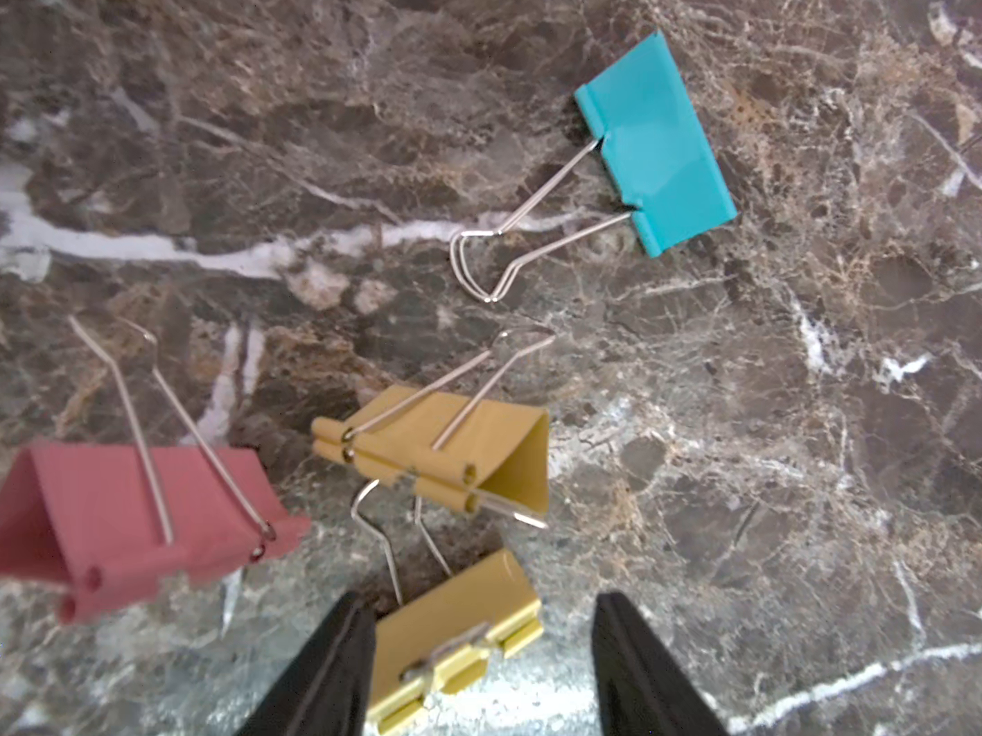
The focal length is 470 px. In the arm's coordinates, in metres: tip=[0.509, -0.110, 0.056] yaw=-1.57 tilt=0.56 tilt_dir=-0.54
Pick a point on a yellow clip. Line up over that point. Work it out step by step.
Yellow clip: pixel (436, 641)
Spot straight below the gripper: (441, 544)
Error right in the image ≈ -0.005 m
Error up in the image ≈ -0.015 m
Image right, in the arm's axes = (cos(yaw), sin(yaw)) = (cos(-1.57), sin(-1.57)) = (0.001, -1.000)
Image up, in the arm's axes = (-sin(yaw), cos(yaw)) = (1.000, 0.001)
Move = error right * image right + error up * image up = -0.005 * (0.001, -1.000) + (-0.015) * (1.000, 0.001) = (-0.015, 0.005) m
Target = tip + move = (0.509, -0.110) + (-0.015, 0.005) = (0.494, -0.105) m
Distance to move = sqrt((-0.015)^2 + 0.005^2) = 0.016 m
Lined up before moving (within 0.02 m)? 0.016 < 0.02, so yes
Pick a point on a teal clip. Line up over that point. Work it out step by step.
Teal clip: pixel (635, 104)
Spot straight below the gripper: (441, 544)
Error right in the image ≈ 0.049 m
Error up in the image ≈ 0.115 m
Image right, in the arm's axes = (cos(yaw), sin(yaw)) = (cos(-1.57), sin(-1.57)) = (0.001, -1.000)
Image up, in the arm's axes = (-sin(yaw), cos(yaw)) = (1.000, 0.001)
Move = error right * image right + error up * image up = 0.049 * (0.001, -1.000) + 0.115 * (1.000, 0.001) = (0.115, -0.049) m
Target = tip + move = (0.509, -0.110) + (0.115, -0.049) = (0.624, -0.159) m
Distance to move = sqrt(0.115^2 + (-0.049)^2) = 0.125 m
Lined up before moving (within 0.02 m)? 0.125 >= 0.02, so no
